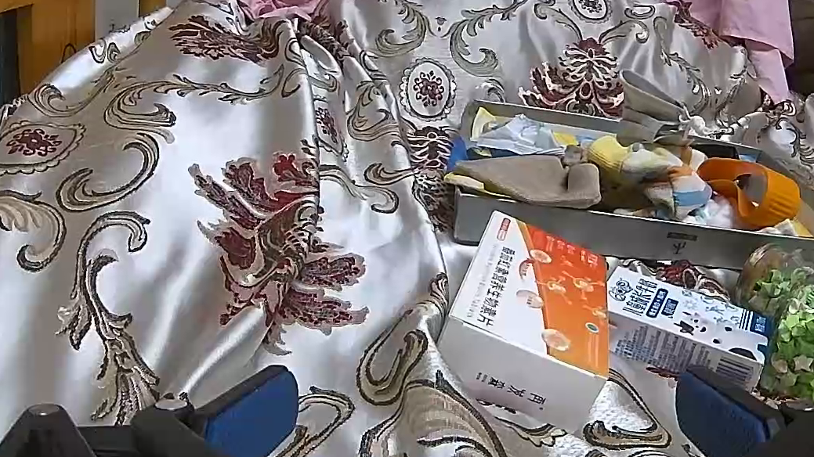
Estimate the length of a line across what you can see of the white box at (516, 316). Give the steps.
True size: about 7.5 cm
Endpoints: (458, 291), (608, 357)
Size in pixels = sqrt((608 - 458)^2 + (357 - 291)^2) = 164 px
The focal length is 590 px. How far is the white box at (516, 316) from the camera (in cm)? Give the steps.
Distance = focal length * true size / size in pixels = 590 * 7.5 / 164 = 27.0 cm
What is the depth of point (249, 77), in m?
0.429
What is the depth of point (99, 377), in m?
0.173
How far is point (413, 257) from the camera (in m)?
0.350
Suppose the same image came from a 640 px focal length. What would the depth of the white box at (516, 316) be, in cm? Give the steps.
Distance = focal length * true size / size in pixels = 640 * 7.5 / 164 = 29.3 cm
